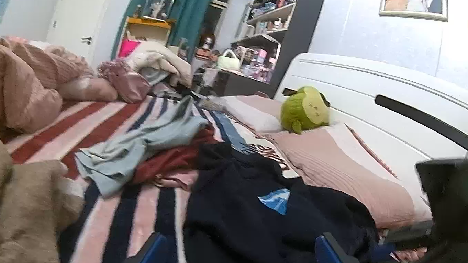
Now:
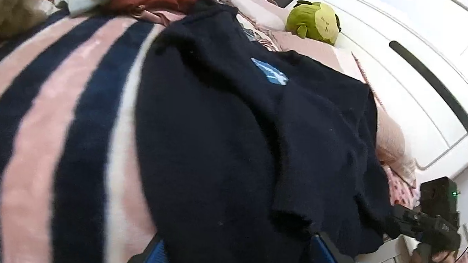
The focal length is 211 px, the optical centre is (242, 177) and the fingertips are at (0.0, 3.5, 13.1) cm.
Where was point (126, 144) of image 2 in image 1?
out of view
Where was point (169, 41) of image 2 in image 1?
[195, 226]
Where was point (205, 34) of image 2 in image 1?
[220, 203]
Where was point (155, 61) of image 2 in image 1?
[191, 245]
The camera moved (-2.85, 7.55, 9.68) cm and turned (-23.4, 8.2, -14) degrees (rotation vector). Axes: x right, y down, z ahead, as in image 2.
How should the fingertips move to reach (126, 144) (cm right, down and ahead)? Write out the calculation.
In image 1: out of view, so can't triangulate
Depth by eye ≈ 11.3 cm
Right of the camera ≈ -7.0 cm
Down from the camera ≈ -2.0 cm
Offset = (right, down, depth) − fingertips = (-7.0, -2.0, 11.3) − (0.0, 3.5, 13.1) = (-7.0, -5.5, -1.8) cm
Would the fingertips close on that exact spot? no
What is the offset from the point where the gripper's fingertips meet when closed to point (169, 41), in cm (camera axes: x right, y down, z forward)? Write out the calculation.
In image 1: (195, 226)
Lens distortion: too large to triangulate
Depth by eye ≈ 18.1 cm
Right of the camera ≈ -7.8 cm
Down from the camera ≈ -14.6 cm
Offset = (right, down, depth) − fingertips = (-7.8, -14.6, 18.1) − (0.0, 3.5, 13.1) = (-7.8, -18.1, 5.0) cm
Would the fingertips close on that exact spot? no
